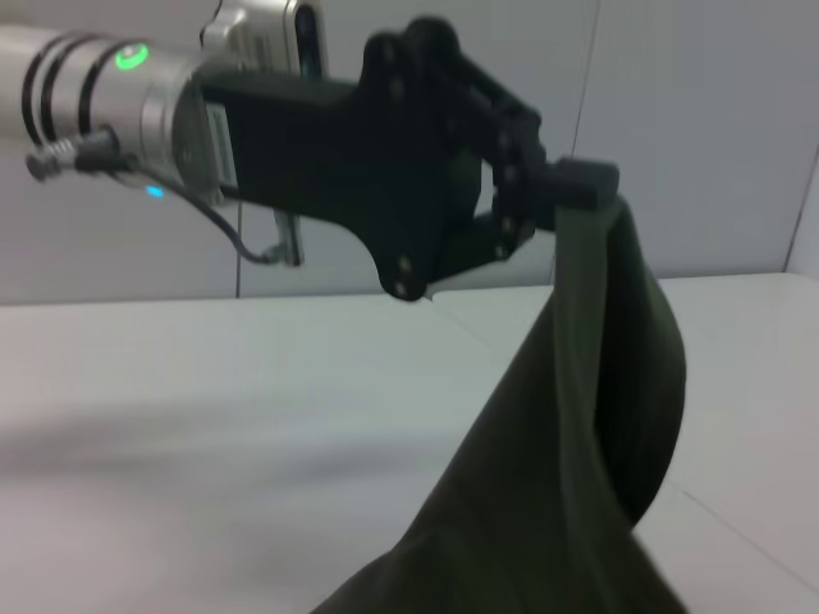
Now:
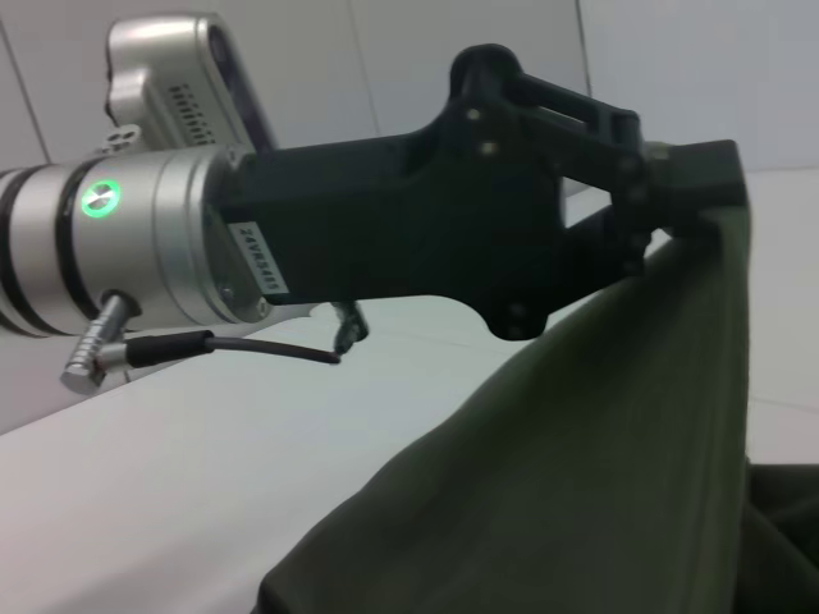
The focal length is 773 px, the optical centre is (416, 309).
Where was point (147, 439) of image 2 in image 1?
[231, 372]
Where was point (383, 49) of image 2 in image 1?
[617, 56]
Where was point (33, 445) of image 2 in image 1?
[128, 328]
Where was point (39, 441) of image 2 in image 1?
[134, 326]
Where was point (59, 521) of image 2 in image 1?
[117, 428]
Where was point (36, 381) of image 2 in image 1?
[154, 264]
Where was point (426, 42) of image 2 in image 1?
[665, 64]
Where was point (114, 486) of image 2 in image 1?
[181, 413]
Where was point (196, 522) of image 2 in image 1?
[240, 497]
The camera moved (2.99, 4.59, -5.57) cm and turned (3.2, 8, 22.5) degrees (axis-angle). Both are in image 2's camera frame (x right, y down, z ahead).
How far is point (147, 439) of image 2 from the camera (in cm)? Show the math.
In image 1: (231, 372)
Lens distortion: small
With the camera's turn undone = (231, 372) rotated by (-3.2, -8, -22.5) degrees = (162, 509)
Parallax in y = 509 − 439 = 70 px
Pixels from centre = 509 − 309 = 200 px
Depth = (focal length × move down − pixels from centre × move ahead) ÷ parallax = (773 × 4.59 − 200 × (-5.57)) ÷ 70 = (3548.07 − (-1114)) ÷ 70 = 4662.07 ÷ 70 = 66.6 cm
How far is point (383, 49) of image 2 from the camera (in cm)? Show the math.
In image 1: (617, 56)
Lens distortion: small
With the camera's turn undone = (617, 56) rotated by (-3.2, -8, -22.5) degrees = (406, 71)
Parallax in x = 406 − 383 = 23 px
Pixels from centre = 406 − 416 = -10 px
Depth = (focal length × move right − pixels from centre × move ahead) ÷ parallax = (773 × 2.99 − (-10) × (-5.57)) ÷ 23 = (2311.27 − 55.7) ÷ 23 = 2255.57 ÷ 23 = 98.1 cm
